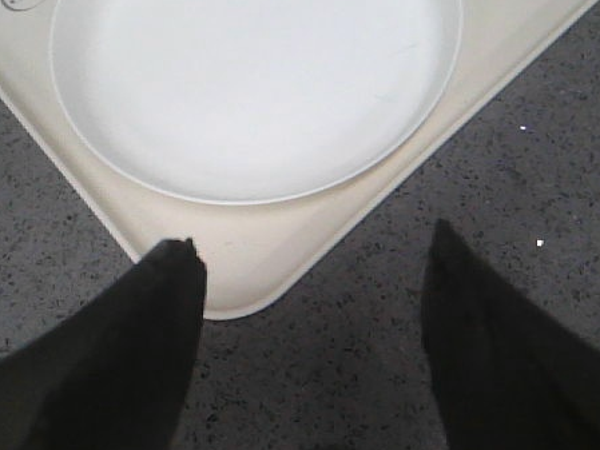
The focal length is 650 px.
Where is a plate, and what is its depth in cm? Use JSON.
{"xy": [257, 27], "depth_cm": 31.1}
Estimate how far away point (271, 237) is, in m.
0.266
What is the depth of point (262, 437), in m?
0.235
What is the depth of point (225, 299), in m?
0.254
